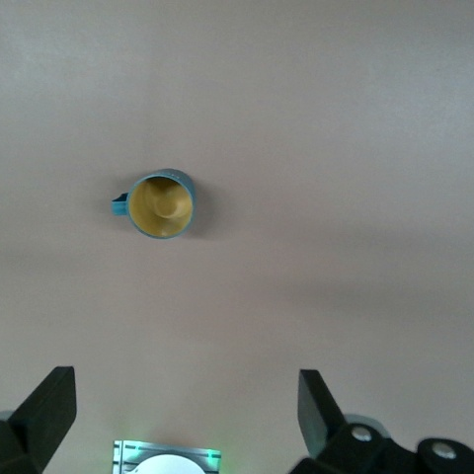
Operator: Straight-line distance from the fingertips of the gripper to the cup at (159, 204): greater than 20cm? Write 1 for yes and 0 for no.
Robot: 1
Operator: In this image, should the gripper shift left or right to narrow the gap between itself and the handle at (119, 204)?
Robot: left
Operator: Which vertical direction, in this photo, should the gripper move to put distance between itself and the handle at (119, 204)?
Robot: down
